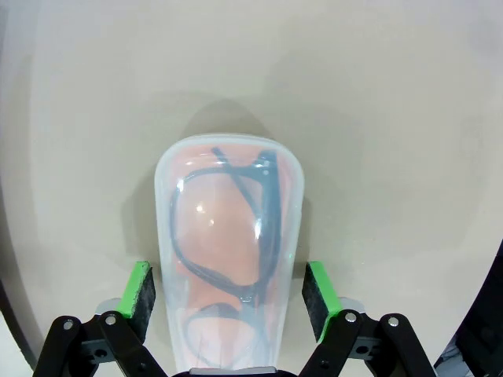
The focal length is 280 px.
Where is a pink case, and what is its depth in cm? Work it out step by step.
Position in the image: (229, 220)
Edge pixels: (159, 252), (295, 252)
Apparent span = 295 - 159 = 136 px
Physical span ~ 6.8 cm
Distance from the camera = focal length * physical span / apparent span = 280 * 6.8 / 136 = 14.0 cm
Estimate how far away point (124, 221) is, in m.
0.136
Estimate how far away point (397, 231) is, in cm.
15.3
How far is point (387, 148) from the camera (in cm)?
13.5
